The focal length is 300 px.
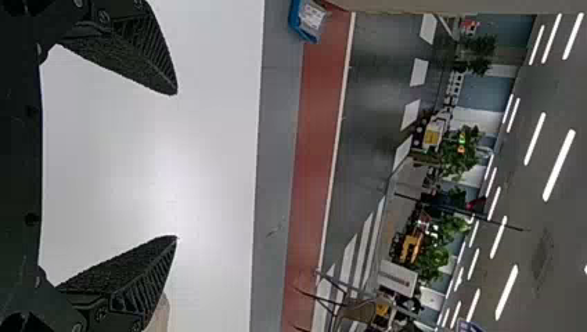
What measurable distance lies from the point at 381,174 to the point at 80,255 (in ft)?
19.045

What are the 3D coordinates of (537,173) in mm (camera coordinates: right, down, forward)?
(4881, 177, 5931)

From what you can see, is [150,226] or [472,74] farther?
[472,74]

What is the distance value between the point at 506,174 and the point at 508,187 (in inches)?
33.81

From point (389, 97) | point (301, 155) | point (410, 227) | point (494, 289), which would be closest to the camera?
point (301, 155)

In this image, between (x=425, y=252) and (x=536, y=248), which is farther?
(x=425, y=252)

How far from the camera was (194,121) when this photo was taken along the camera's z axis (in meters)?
0.382

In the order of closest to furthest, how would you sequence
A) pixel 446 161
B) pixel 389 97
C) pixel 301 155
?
pixel 301 155 < pixel 389 97 < pixel 446 161

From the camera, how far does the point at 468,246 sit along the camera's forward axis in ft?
35.087

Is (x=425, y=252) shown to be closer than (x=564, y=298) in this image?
No

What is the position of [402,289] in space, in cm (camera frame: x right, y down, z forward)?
(249.6, 288.2, 686.0)

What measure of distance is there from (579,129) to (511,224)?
9.442 feet

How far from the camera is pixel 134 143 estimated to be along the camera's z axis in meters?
0.319

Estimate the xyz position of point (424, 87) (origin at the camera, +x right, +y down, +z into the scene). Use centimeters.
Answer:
(339.4, -200.2, 775.7)

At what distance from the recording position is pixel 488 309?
6.520 m

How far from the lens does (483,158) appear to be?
1099.0 centimetres

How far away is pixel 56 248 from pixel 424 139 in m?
8.689

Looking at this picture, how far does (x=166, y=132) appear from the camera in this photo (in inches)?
13.80

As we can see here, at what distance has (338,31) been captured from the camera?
8.356 feet

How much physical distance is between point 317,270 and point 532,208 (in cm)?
474.8

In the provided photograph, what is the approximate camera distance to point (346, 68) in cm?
291.6

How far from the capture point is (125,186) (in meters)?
0.321

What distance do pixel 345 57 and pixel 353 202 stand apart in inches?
88.41
